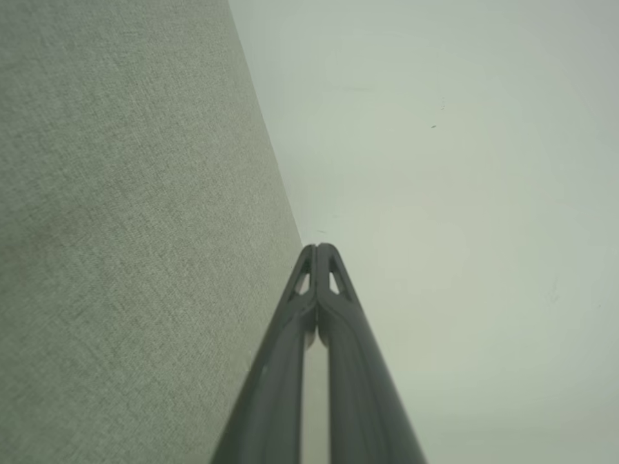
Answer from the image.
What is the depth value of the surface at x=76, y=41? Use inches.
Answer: 6.4 in.
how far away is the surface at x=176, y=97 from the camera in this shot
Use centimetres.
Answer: 23.8 cm.
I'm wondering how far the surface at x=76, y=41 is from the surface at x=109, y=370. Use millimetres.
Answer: 172 mm.
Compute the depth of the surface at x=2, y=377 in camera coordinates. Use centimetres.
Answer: 11.1 cm.
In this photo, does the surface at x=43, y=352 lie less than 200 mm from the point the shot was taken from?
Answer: Yes.
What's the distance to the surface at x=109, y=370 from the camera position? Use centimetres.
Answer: 15.2 cm.
